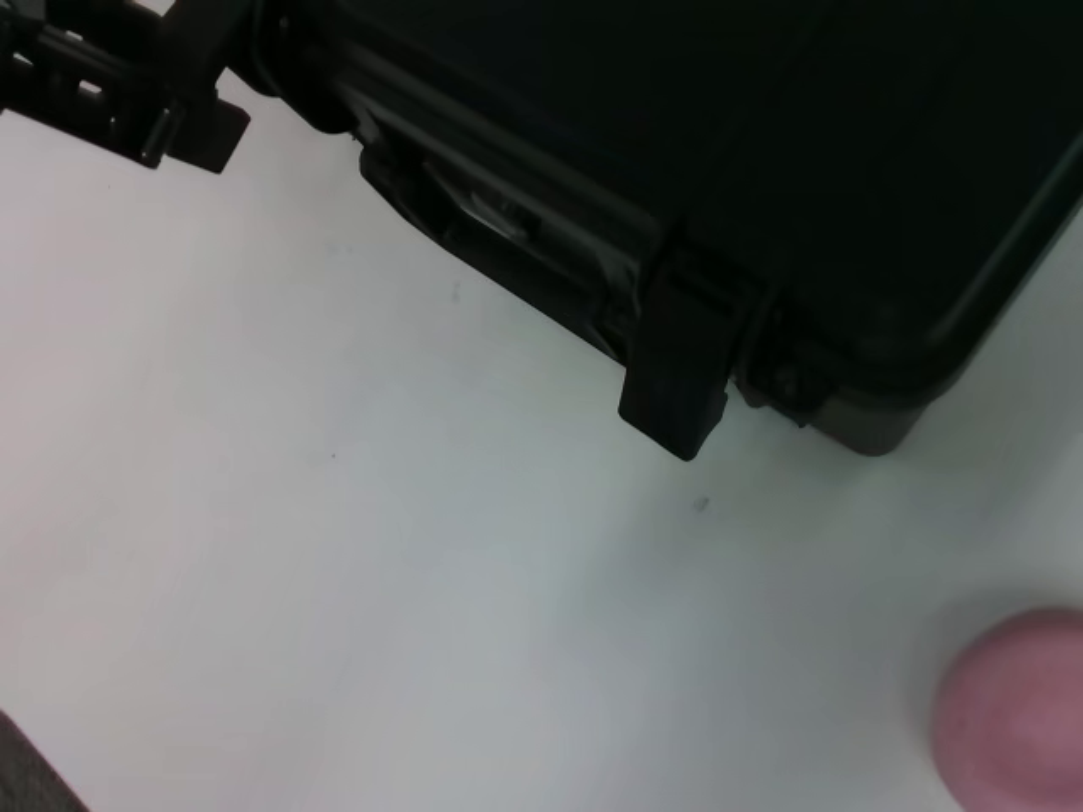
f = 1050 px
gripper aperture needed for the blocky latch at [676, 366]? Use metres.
about 0.024 metres
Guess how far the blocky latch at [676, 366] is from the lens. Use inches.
about 9.5 inches
